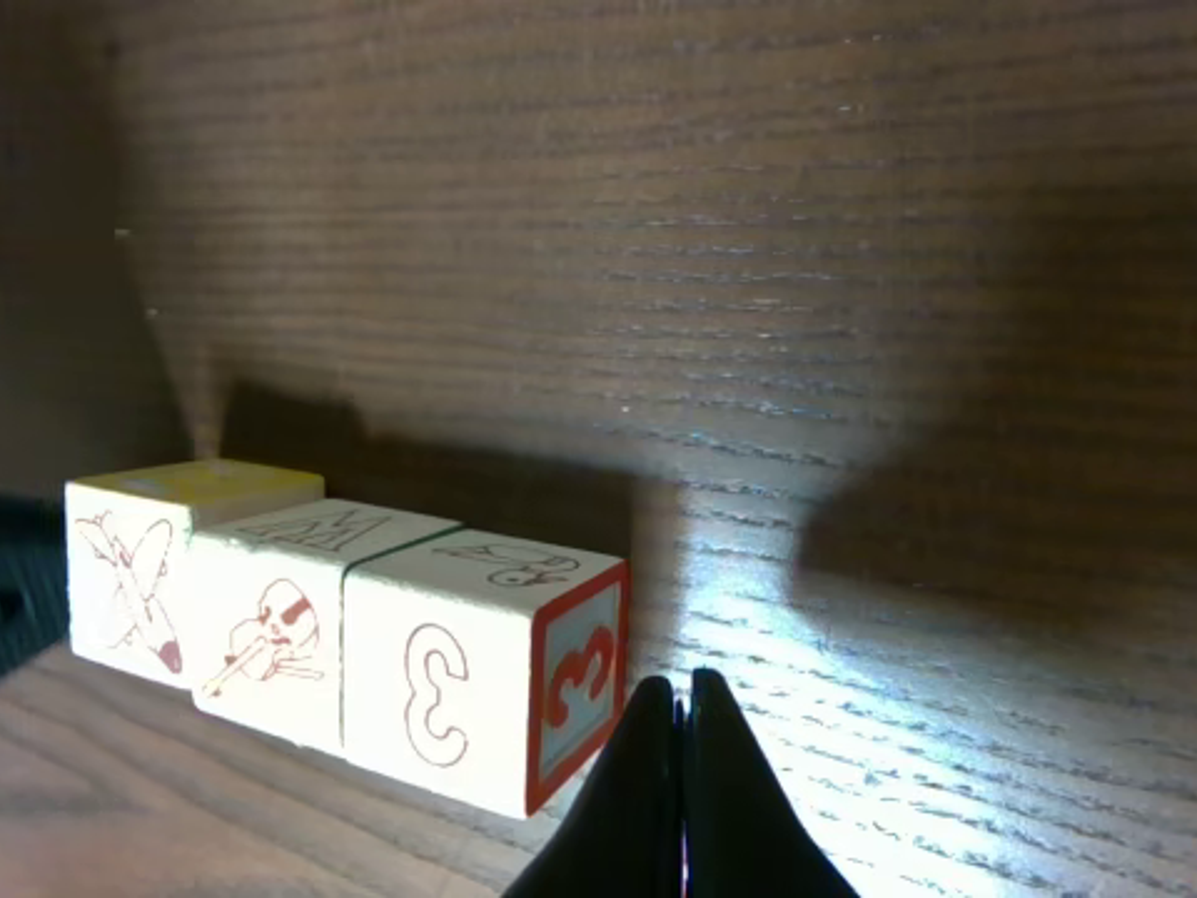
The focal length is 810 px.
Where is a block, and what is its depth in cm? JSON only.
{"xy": [482, 609], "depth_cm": 10.1}
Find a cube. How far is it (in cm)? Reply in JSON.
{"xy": [138, 512], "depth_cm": 12.4}
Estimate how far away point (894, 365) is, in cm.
10.8
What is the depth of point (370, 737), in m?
0.109
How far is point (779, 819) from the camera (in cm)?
6.2
